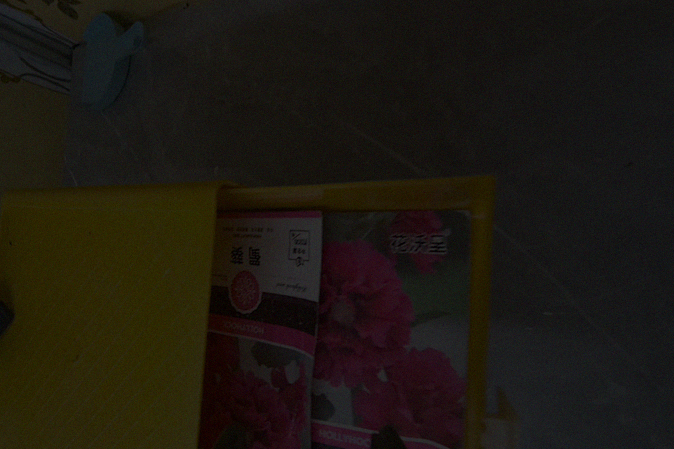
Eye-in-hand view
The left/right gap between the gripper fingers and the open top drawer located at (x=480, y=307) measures 7.8 cm right.
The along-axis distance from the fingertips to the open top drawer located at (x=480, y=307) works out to 6.7 cm.
